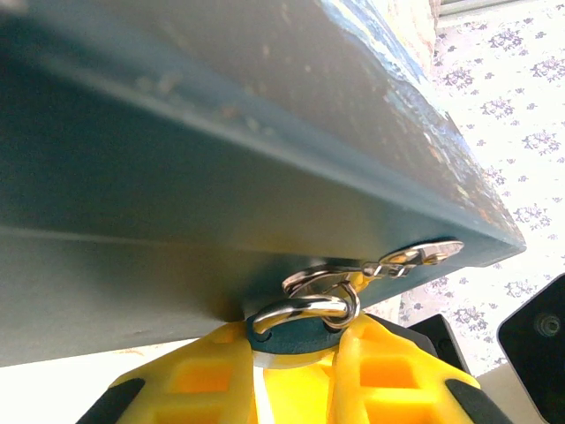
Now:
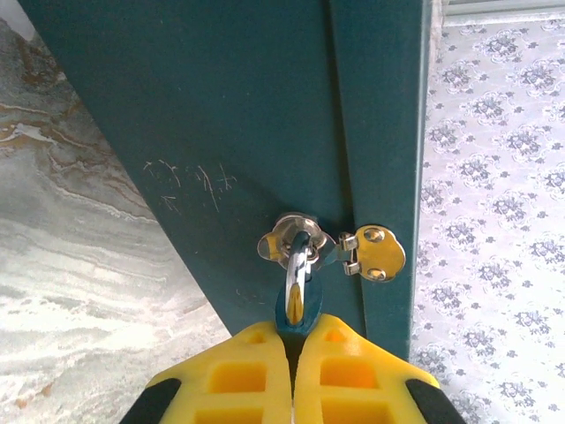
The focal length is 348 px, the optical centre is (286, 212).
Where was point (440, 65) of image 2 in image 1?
[441, 68]
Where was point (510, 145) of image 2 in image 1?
[526, 146]
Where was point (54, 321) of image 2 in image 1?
out of view
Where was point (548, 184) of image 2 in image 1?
out of view
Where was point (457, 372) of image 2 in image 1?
hidden
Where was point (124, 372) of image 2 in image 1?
out of view
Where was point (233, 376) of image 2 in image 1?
moved
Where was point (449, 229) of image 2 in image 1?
hidden
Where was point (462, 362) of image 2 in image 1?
hidden
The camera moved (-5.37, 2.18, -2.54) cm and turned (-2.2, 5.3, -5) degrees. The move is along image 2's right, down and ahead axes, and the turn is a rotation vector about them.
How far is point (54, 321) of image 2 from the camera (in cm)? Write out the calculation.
Same point in image 1: out of view, so can't triangulate
Depth ≈ 12.1 cm
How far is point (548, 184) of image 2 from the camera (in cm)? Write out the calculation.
Same point in image 1: out of view, so can't triangulate
Depth ≈ 56.5 cm
